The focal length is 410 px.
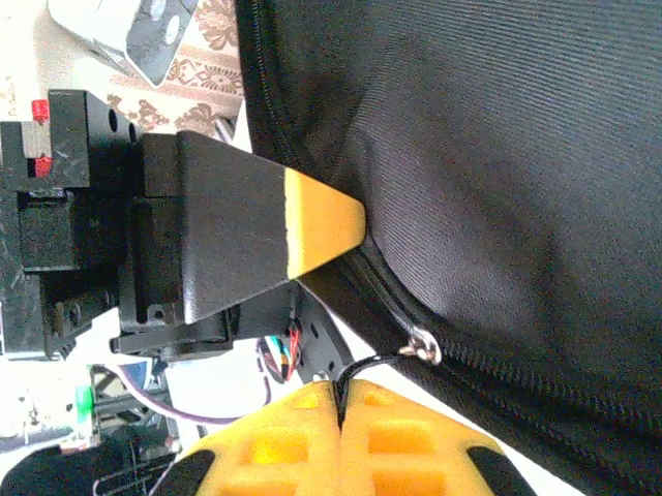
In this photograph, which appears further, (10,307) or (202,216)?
(202,216)

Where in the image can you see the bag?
[486, 134]

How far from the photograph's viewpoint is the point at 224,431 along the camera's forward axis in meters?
0.07

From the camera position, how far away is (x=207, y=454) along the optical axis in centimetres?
6.2

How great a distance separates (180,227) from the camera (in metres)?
0.13

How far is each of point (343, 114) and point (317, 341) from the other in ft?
0.77

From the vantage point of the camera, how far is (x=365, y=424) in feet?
0.23

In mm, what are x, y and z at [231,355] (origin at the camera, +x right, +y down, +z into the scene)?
(-140, 148, 549)

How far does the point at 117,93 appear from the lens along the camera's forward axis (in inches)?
19.59

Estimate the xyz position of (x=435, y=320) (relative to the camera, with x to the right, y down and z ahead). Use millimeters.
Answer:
(31, 22, 121)

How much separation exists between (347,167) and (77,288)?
0.10 meters

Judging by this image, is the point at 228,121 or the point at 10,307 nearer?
the point at 10,307

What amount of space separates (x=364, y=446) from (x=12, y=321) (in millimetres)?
88

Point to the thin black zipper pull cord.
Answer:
(362, 364)

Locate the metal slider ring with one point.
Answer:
(422, 348)

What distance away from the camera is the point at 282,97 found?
0.18 metres

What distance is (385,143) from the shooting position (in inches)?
5.93

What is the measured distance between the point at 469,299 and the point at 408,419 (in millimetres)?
54

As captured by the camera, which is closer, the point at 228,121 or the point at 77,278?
the point at 77,278

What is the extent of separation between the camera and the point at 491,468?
57 millimetres
